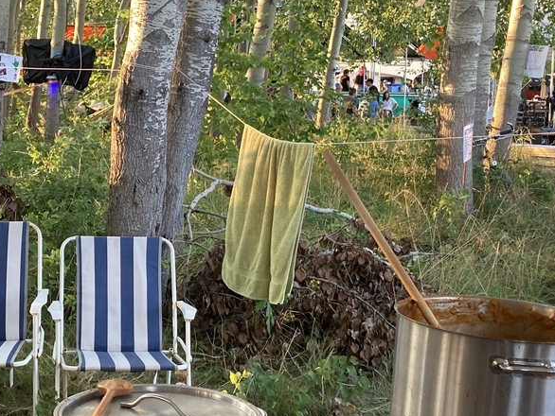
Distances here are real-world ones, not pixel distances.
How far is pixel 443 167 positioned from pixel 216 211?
2329 millimetres

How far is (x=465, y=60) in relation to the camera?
877cm

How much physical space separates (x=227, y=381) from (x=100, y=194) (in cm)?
163

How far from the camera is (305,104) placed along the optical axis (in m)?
7.72

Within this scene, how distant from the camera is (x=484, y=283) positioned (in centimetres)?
668

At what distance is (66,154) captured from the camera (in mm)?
6712

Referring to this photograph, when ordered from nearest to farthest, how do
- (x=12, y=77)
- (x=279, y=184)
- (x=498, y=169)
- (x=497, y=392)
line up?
(x=497, y=392) < (x=279, y=184) < (x=12, y=77) < (x=498, y=169)

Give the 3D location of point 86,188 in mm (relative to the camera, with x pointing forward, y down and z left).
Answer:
(6191, -125, 1213)

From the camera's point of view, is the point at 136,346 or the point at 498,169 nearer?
the point at 136,346

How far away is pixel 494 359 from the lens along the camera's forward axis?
251 cm

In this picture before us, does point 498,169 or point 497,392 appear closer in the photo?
point 497,392

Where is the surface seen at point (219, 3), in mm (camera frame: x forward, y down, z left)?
(5484, -1126, 326)

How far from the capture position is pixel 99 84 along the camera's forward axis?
10.4m

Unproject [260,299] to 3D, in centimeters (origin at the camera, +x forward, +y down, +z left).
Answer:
(475, 44, 8)

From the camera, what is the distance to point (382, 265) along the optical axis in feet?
19.2

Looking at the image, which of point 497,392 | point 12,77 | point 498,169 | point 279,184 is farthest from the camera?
point 498,169

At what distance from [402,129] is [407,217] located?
14.4 ft

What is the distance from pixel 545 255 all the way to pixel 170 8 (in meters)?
4.06

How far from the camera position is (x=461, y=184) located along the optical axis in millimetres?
8655

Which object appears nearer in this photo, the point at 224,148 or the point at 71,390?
the point at 71,390

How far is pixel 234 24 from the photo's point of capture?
29.0ft

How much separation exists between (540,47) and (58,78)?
6.15 meters

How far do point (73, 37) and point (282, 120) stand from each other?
492 inches
